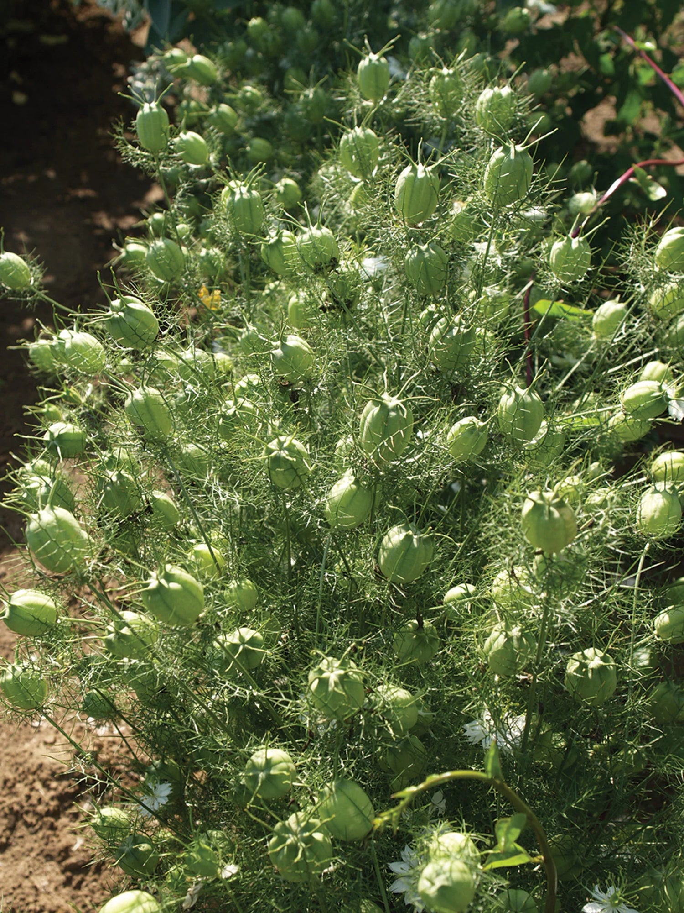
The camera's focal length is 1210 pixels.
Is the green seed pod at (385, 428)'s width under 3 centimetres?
Yes.
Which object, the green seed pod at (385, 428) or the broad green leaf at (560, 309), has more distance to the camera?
The broad green leaf.
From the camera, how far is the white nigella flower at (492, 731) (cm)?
46.4 centimetres or so.
